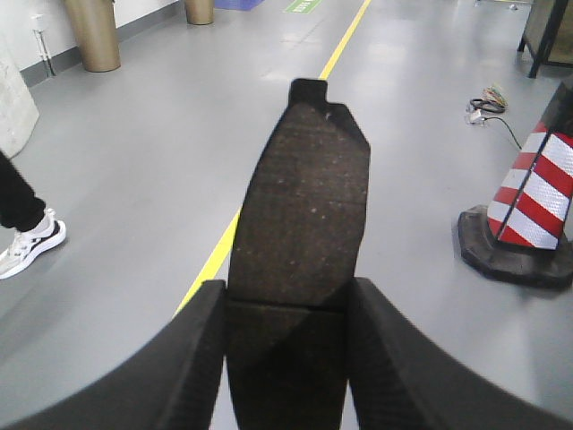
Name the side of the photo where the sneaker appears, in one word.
Left
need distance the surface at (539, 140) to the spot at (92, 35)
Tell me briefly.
Just about 2.67 m.
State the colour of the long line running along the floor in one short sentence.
The line on the floor is yellow.
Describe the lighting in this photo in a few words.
Bright, even indoor lighting
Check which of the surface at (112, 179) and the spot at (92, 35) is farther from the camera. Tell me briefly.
the spot at (92, 35)
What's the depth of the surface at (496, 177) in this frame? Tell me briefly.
Looks like 2.04 m.
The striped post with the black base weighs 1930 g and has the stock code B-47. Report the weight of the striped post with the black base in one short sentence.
The striped post weighs 1930 g.
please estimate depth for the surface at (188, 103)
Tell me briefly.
Around 2.63 m.
